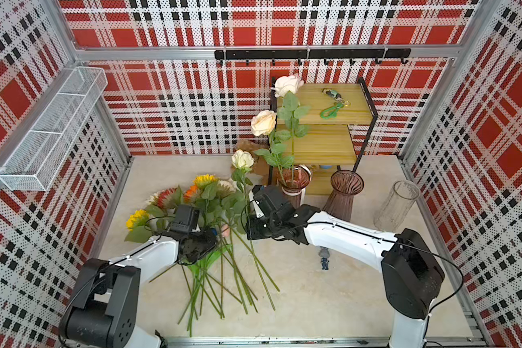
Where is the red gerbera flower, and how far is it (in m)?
(166, 199), 0.988 m
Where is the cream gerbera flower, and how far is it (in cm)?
(153, 198), 103.1 cm
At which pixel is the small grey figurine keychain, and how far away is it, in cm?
(324, 253), 94.8 cm
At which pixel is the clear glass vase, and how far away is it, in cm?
(402, 196), 86.7 cm
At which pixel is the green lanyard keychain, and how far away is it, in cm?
(329, 112), 87.4 cm
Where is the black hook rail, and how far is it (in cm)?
(351, 55), 91.3 cm
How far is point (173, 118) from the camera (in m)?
1.155
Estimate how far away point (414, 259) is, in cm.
53.5
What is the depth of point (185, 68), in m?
0.980
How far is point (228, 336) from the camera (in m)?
0.805
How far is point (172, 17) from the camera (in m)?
0.852
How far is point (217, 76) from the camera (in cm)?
100.5
